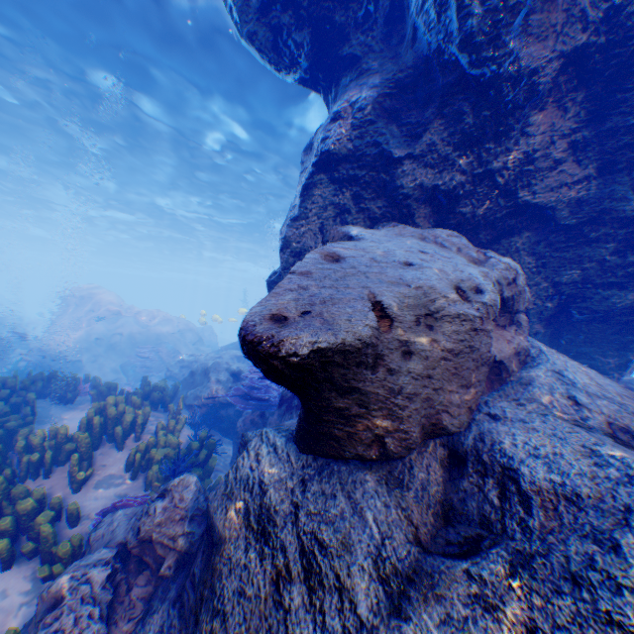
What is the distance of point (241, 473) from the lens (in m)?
2.52

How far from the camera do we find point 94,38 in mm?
10281

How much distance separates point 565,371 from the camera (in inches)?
146

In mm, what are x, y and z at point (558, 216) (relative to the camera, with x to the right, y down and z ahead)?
(3320, -1384, 4363)

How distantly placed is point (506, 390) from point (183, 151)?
18664mm

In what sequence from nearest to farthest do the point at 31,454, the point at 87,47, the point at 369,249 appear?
the point at 369,249
the point at 31,454
the point at 87,47

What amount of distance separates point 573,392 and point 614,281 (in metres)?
2.48

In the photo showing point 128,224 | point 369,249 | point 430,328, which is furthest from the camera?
point 128,224

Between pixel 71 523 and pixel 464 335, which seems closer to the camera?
pixel 464 335

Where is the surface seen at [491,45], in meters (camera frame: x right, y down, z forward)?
(1.83, -2.85, 3.32)

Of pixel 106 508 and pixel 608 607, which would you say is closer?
pixel 608 607

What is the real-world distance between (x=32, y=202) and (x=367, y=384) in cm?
3773

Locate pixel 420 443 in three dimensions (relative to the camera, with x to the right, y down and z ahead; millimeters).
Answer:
(778, 949, 2383)

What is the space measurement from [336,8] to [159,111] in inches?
492

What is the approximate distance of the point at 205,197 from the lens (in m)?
22.8

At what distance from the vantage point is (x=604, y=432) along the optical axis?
262 cm

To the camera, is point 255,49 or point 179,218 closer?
point 255,49

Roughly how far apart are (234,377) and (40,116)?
16.4m

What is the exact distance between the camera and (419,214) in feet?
14.5

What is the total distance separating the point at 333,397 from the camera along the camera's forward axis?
207 centimetres

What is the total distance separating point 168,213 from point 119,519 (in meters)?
27.7

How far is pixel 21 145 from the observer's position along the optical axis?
17.8 metres

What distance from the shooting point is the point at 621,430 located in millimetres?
2709
